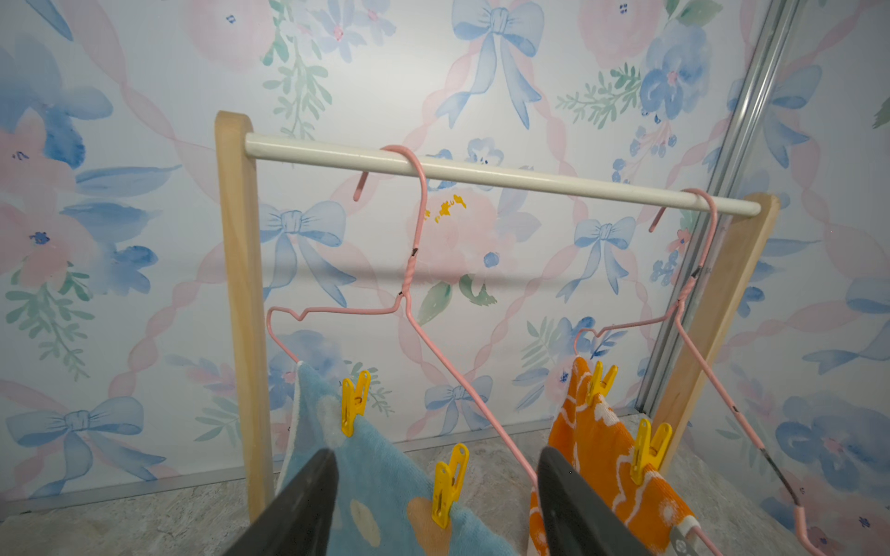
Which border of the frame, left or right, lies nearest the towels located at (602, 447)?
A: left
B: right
B
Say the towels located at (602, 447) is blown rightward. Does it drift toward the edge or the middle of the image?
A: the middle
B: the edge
B
